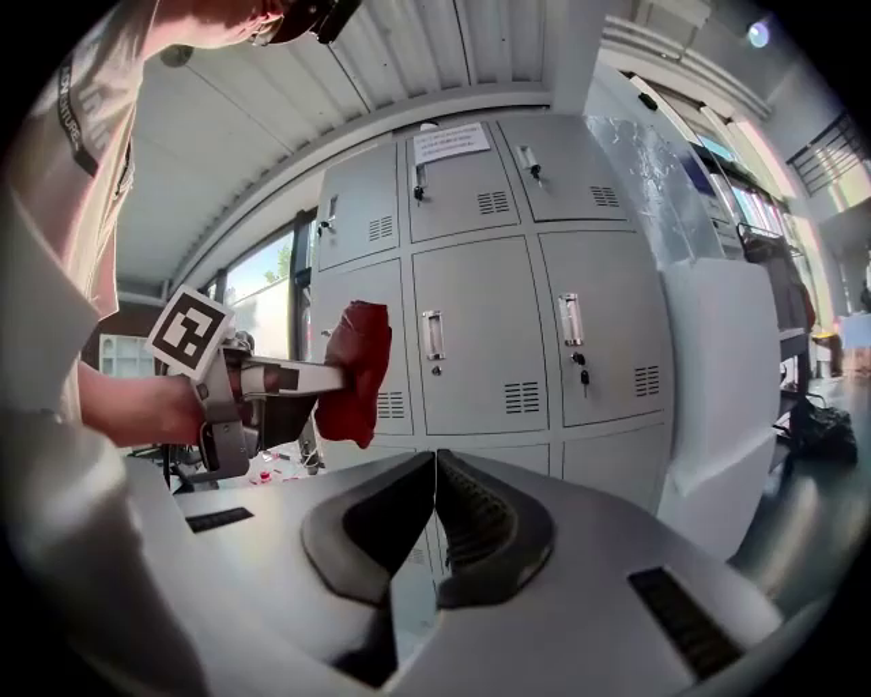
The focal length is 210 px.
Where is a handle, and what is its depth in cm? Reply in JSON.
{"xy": [433, 342], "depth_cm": 43.6}
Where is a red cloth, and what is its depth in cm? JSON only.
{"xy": [346, 414], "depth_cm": 18.6}
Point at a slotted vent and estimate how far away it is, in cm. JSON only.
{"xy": [603, 195], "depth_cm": 34.8}
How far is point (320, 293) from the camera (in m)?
0.51
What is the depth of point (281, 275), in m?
1.51
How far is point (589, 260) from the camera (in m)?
0.36
